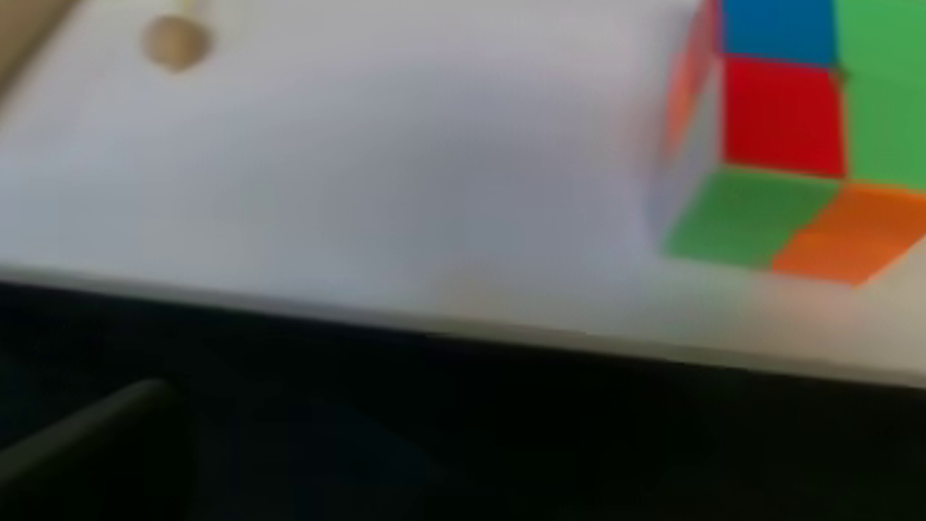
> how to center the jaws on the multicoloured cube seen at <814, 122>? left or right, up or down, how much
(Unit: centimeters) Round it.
4 cm to the right, then 0 cm up
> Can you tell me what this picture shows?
A blurry close view of a pale tabletop with a multicoloured puzzle cube at the right, a small round brown object near the top left, and a dark area below the table's edge.
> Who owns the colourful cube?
The photo can't tell me who owns it.
